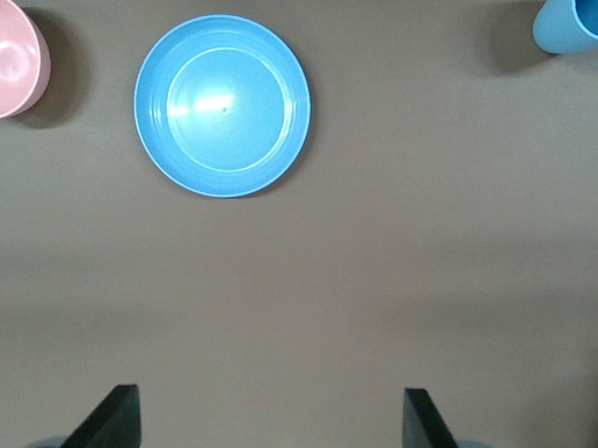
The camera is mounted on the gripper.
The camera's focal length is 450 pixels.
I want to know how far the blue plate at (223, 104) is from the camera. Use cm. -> 52.1
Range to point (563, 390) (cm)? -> 55.8
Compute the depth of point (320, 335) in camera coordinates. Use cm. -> 56.2
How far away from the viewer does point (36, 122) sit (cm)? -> 54.0
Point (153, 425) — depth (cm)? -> 59.2
